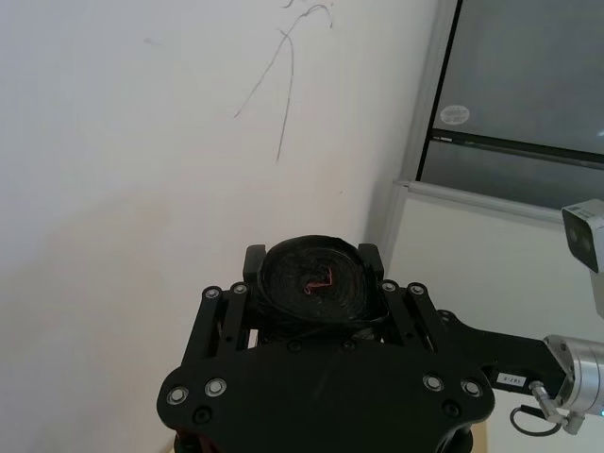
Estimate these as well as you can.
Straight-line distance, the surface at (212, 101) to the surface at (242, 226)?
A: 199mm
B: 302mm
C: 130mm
C
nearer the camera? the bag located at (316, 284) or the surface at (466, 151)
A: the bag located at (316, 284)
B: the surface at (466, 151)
A
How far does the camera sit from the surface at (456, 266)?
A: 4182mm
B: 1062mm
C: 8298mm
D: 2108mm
B
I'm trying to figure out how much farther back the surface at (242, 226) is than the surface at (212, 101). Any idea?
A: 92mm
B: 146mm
A
